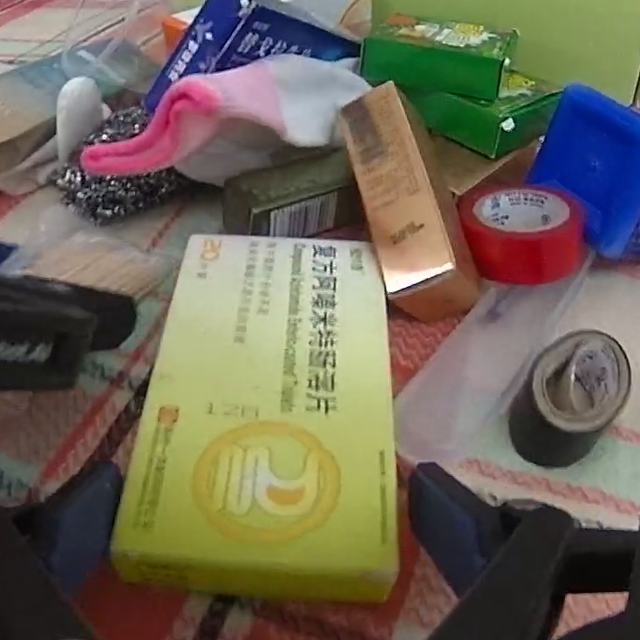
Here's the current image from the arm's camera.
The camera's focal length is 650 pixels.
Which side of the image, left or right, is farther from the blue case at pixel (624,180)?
left

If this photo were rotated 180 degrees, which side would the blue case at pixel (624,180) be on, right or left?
left

